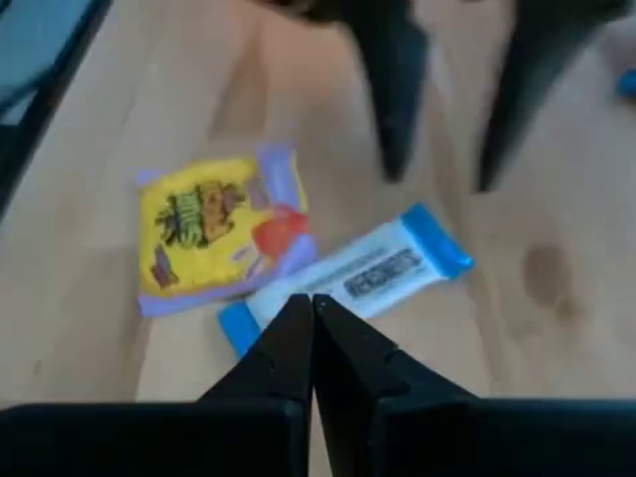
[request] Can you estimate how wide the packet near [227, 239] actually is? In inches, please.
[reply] My estimate is 2.9 inches.
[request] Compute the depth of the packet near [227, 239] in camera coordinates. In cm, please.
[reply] That's 17.5 centimeters.
